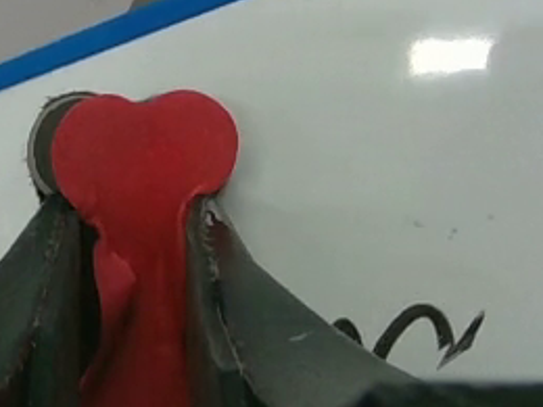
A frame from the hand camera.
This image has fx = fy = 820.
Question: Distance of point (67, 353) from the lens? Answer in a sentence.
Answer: The camera is separated from point (67, 353) by 9.9 centimeters.

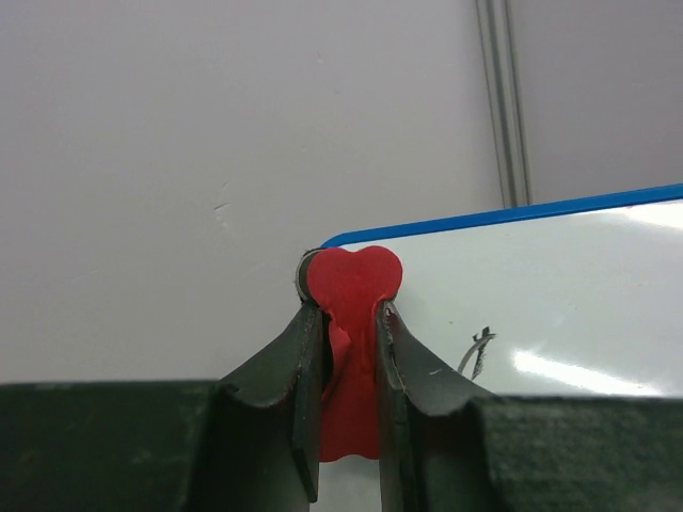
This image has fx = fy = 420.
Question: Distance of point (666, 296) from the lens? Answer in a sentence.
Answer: The camera is separated from point (666, 296) by 13.6 centimeters.

